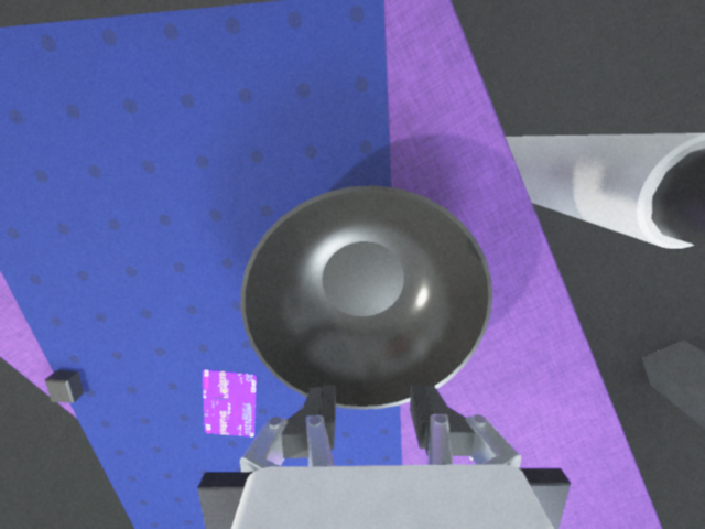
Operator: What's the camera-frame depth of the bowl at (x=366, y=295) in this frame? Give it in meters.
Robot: 0.296 m.
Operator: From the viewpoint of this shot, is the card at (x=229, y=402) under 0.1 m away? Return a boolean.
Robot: False
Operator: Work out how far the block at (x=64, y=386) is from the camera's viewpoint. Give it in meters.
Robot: 0.311 m.
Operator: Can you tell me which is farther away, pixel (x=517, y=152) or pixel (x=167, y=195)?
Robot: Pixel (x=517, y=152).
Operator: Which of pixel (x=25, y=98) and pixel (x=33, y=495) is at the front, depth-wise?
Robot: Pixel (x=25, y=98).
